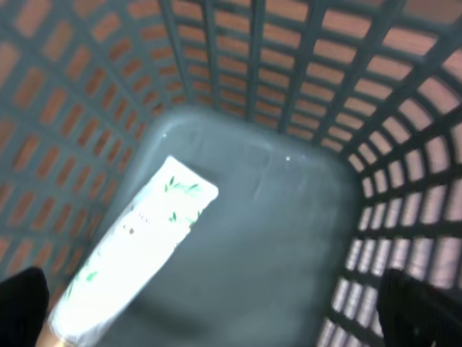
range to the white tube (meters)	0.29
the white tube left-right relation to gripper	left
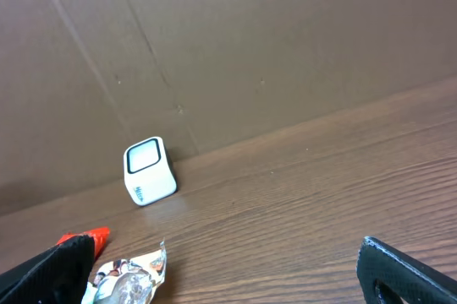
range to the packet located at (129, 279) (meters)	0.33
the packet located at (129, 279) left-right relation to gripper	left
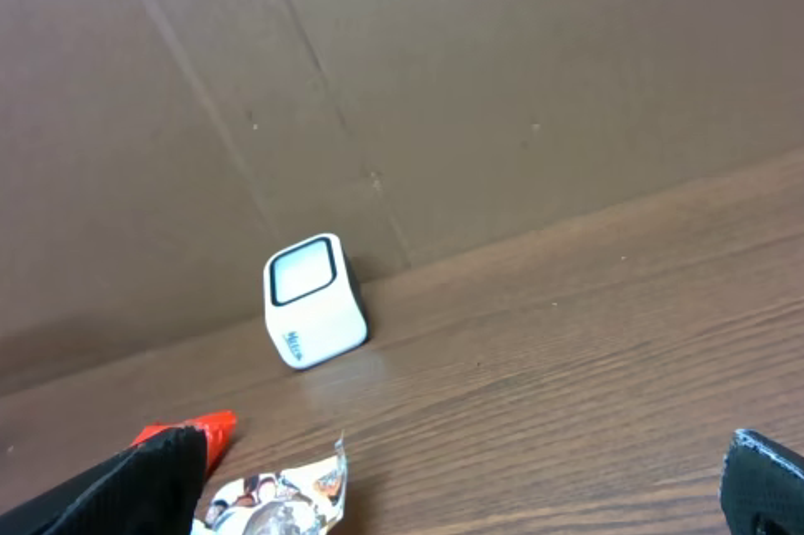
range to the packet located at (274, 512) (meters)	0.33
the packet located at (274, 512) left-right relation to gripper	left
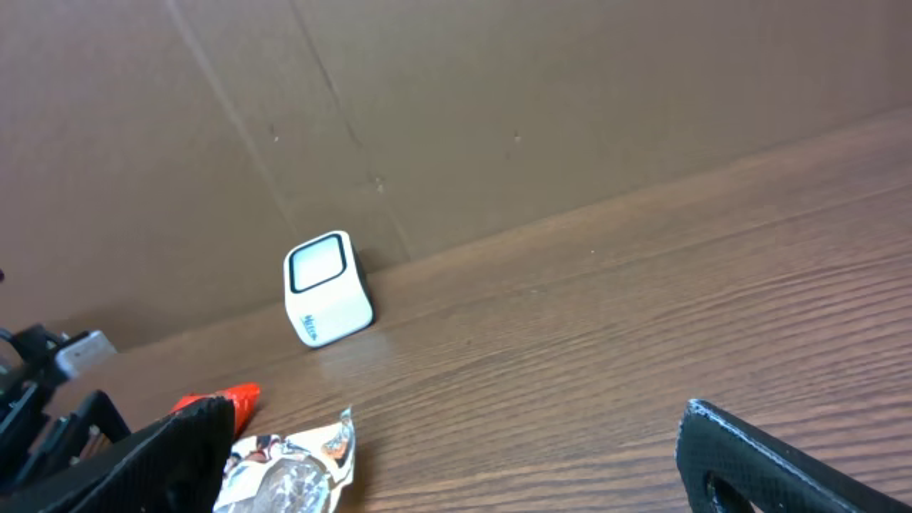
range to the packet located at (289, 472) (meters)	0.31
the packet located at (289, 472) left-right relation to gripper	left
